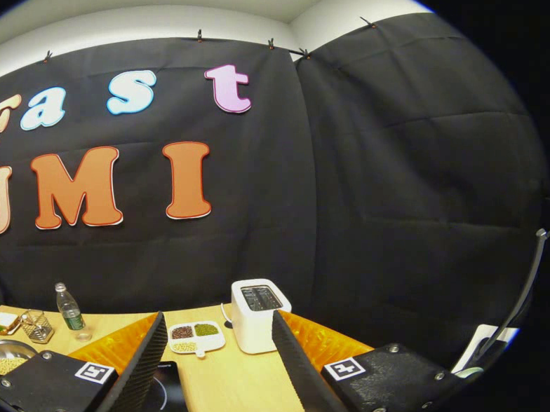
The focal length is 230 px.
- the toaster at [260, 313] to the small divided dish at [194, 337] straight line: 237 mm
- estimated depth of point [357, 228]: 815 mm
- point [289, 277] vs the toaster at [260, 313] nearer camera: the toaster at [260, 313]
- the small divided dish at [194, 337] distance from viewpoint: 476 mm
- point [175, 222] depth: 689 mm
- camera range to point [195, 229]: 721 mm
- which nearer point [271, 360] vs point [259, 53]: point [271, 360]
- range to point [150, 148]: 654 mm
